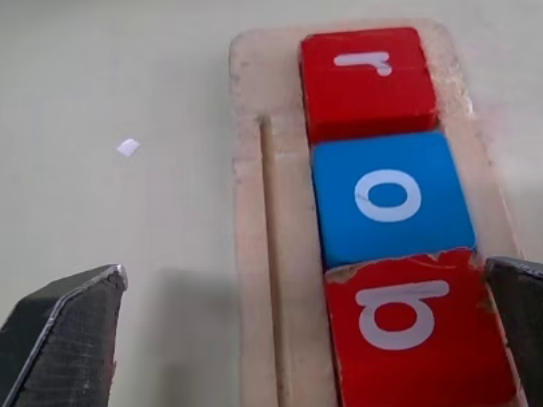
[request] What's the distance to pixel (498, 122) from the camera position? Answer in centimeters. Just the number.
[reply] 13
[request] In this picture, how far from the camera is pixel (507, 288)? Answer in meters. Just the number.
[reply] 0.09
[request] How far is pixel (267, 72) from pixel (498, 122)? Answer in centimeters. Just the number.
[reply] 6
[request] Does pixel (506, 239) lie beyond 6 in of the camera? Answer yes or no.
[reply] No.
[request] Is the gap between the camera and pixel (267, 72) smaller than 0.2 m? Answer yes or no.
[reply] Yes.
